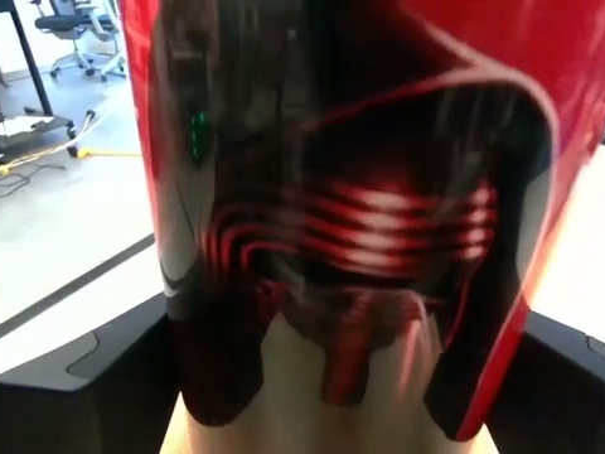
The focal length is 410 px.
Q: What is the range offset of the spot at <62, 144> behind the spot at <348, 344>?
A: The spot at <62, 144> is farther by 2617 mm.
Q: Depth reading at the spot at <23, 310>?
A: It's about 1449 mm away.
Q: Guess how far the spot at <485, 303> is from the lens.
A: Maybe 63 mm.
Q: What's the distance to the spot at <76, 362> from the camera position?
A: The depth is 59 mm.
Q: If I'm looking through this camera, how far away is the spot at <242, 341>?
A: The spot at <242, 341> sits about 68 mm away.
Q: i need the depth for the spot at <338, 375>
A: That's 68 mm.
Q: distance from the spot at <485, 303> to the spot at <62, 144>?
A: Straight line: 3170 mm.
